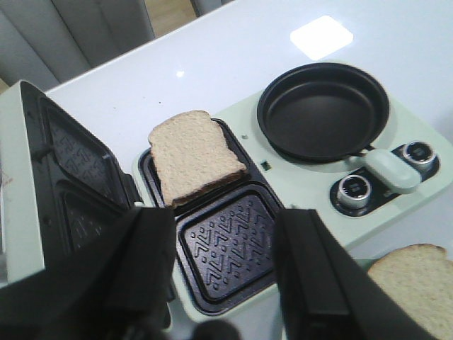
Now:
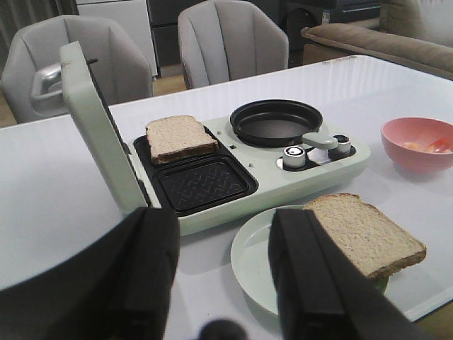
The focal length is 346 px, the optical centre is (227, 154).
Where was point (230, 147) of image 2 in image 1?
[262, 166]
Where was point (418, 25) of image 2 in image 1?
out of view
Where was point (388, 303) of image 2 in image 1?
on the gripper
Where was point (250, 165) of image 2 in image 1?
[293, 205]
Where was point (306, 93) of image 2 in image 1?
[353, 7]
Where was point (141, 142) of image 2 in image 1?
[147, 161]
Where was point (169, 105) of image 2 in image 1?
[172, 51]
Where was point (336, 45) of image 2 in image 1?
out of view
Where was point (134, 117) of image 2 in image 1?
[133, 79]
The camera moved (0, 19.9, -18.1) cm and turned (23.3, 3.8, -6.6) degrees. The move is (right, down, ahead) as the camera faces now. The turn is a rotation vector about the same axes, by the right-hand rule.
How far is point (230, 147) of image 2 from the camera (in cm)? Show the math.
Match in image 1: (262, 166)
Lens distortion: small
With the camera's turn undone = (262, 166) rotated by (-23.3, -3.8, 6.6) degrees = (231, 320)
Shift in y = 320 - 147 = 173 px
Pixels from centre = 320 - 154 = 166 px
Depth = (focal length * move down - pixels from centre * move ahead) / shift = (346 * 19.9 - 166 * (-18.1)) / 173 = (6885.4 - (-3004.6)) / 173 = 9890 / 173 = 57.2 cm
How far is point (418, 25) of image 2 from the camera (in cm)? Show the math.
Match in image 1: out of view, so can't triangulate
Depth ≈ 180.4 cm
